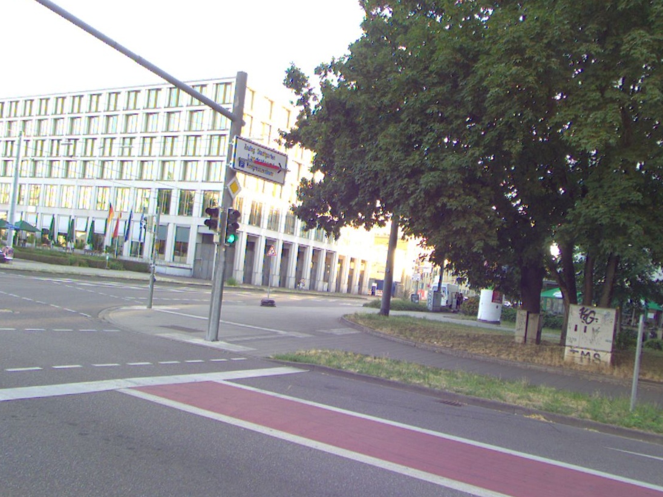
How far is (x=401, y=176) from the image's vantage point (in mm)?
14929

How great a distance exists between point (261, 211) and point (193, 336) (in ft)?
198

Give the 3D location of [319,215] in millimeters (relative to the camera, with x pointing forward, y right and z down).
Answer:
(19347, -425, -1011)

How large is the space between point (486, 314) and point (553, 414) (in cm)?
2780

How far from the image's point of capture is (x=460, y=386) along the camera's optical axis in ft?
36.5

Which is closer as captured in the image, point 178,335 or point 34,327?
point 34,327

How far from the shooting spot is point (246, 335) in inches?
640

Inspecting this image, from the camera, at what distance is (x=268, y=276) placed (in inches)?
3069

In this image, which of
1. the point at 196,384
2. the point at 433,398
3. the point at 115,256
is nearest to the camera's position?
the point at 196,384

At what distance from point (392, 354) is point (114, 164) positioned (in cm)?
7143

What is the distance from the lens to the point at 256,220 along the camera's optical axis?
7416 cm

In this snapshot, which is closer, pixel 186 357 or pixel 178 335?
pixel 186 357

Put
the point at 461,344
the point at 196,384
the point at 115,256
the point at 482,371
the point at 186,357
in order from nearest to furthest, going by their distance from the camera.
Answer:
the point at 196,384 → the point at 186,357 → the point at 482,371 → the point at 461,344 → the point at 115,256

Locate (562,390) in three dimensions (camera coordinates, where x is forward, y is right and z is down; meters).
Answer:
(12.44, 4.83, 2.86)

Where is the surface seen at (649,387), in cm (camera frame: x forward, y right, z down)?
(1398, 744, 315)

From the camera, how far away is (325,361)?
12.8m

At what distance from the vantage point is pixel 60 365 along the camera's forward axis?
8684 millimetres

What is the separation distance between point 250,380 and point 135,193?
71.4m

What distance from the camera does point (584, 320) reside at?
15.8 metres

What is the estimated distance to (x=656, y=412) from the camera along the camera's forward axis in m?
10.5

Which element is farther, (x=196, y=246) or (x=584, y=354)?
(x=196, y=246)

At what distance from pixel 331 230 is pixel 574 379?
8.21m

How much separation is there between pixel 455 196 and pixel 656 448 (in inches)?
278
